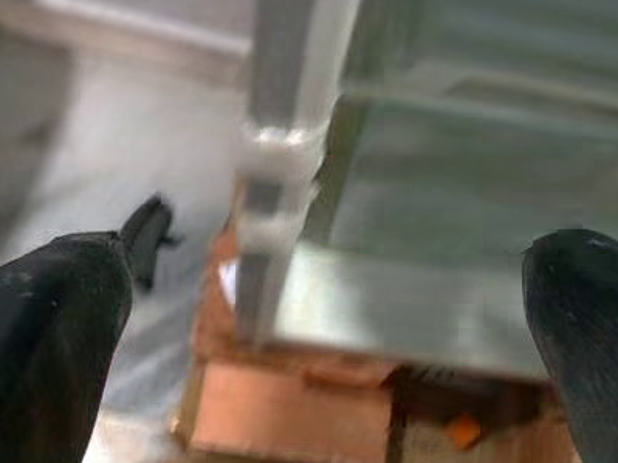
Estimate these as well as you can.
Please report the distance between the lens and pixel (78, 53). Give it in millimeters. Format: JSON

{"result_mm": 889}

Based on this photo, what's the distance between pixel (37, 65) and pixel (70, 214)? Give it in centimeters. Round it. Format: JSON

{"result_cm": 24}

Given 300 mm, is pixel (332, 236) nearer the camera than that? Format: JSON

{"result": false}

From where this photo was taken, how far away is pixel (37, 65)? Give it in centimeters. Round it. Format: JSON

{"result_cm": 88}

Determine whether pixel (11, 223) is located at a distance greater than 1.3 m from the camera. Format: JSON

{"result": false}

